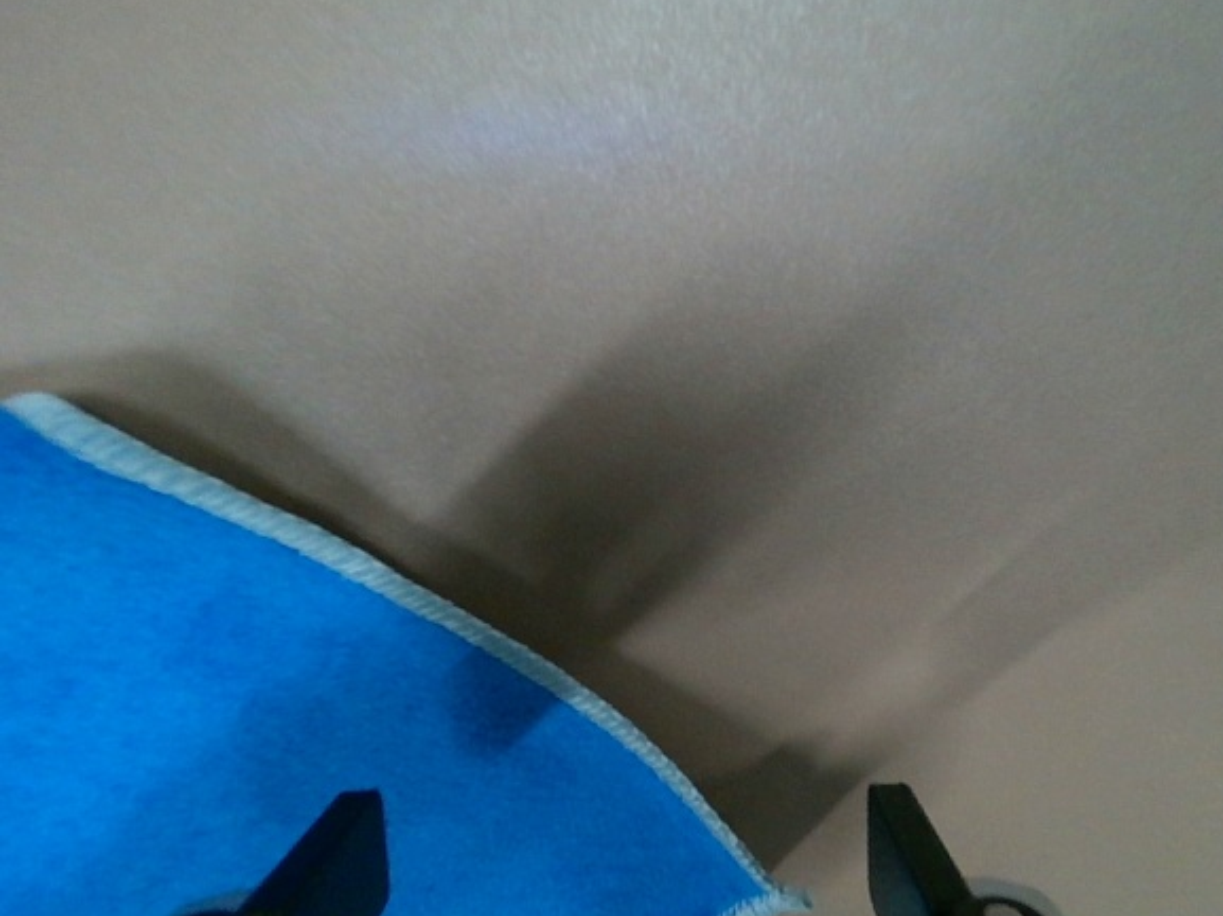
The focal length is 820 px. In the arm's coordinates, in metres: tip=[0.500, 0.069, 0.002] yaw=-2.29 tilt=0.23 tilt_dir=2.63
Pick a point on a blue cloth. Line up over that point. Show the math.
Blue cloth: pixel (215, 666)
Where the gripper would land: (629, 777)
Error right in the picture ≈ -0.078 m
Error up in the picture ≈ 0.030 m
Picture right, in the arm's axes = (cos(yaw), sin(yaw)) = (cos(-2.29), sin(-2.29)) = (-0.659, -0.752)
Picture up, in the arm's axes = (-sin(yaw), cos(yaw)) = (0.752, -0.659)
Move = error right * picture right + error up * picture up = -0.078 * (-0.659, -0.752) + 0.030 * (0.752, -0.659) = (0.074, 0.039) m
Goal = tip + move = (0.500, 0.069) + (0.074, 0.039) = (0.574, 0.108) m
Distance to move = sqrt(0.074^2 + 0.039^2) = 0.084 m
Lined up already (within 0.02 m)? 0.084 >= 0.02, so no
